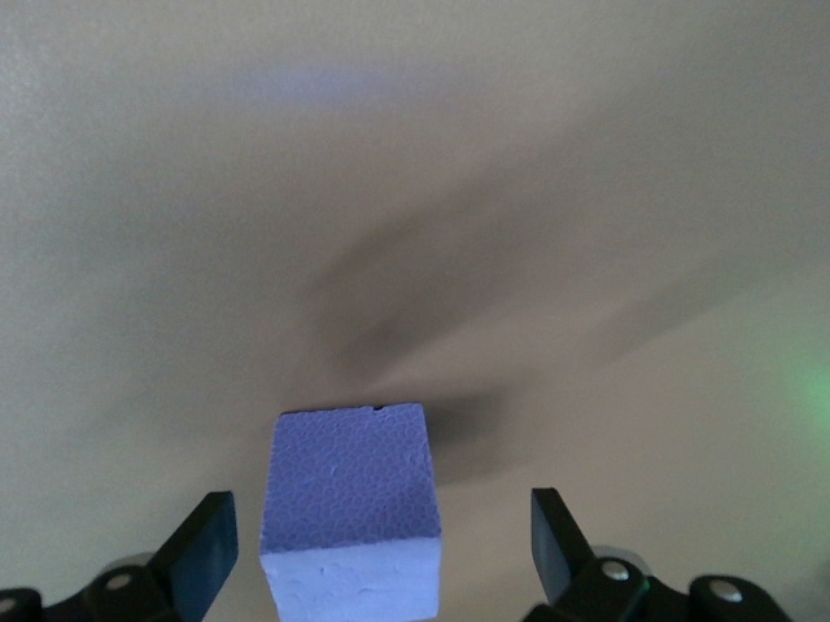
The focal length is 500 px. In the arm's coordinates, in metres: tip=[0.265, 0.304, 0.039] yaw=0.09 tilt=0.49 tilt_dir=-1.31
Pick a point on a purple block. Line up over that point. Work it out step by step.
Purple block: pixel (350, 543)
Going straight down, the gripper lands at: (385, 494)
Error right in the picture ≈ -0.011 m
Error up in the picture ≈ -0.005 m
Picture right, in the arm's axes = (cos(yaw), sin(yaw)) = (cos(0.09), sin(0.09)) = (0.996, 0.090)
Picture up, in the arm's axes = (-sin(yaw), cos(yaw)) = (-0.090, 0.996)
Move = error right × picture right + error up × picture up = -0.011 × (0.996, 0.090) + (-0.005) × (-0.090, 0.996) = (-0.011, -0.006) m
Goal = tip + move = (0.265, 0.304) + (-0.011, -0.006) = (0.254, 0.298) m
Length of the move = √((-0.011)² + (-0.006)²) = 0.013 m
Lined up to begin with (within 0.02 m)? 0.013 < 0.02, so yes
